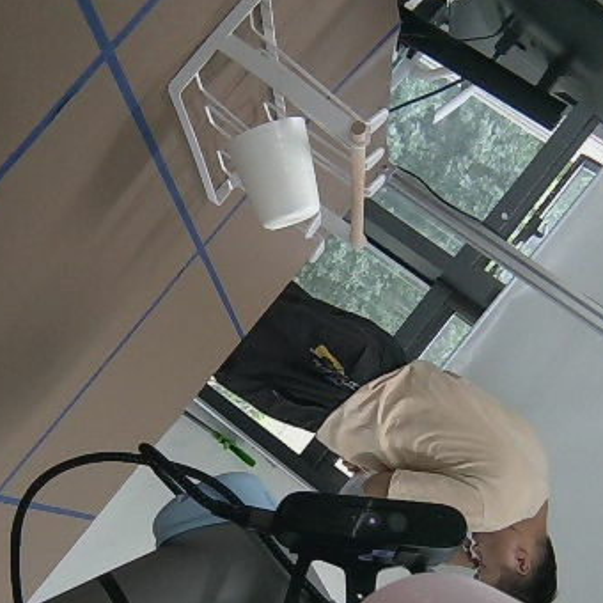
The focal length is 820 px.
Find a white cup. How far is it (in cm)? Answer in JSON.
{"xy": [270, 153], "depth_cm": 72.6}
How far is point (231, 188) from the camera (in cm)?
96.8
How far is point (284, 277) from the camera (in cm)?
139.7
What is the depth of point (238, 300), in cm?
127.1
